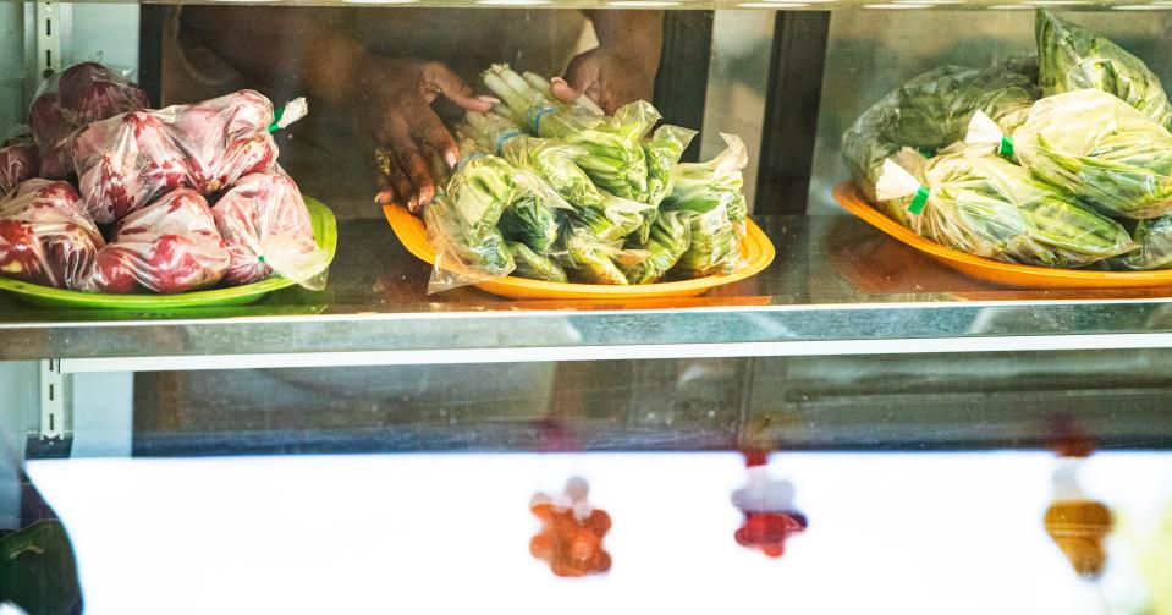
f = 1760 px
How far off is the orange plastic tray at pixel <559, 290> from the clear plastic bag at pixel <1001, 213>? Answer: ~0.39 m.
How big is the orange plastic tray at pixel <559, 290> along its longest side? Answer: ~0.29 m.
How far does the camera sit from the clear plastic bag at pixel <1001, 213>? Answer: ~1.48 m.
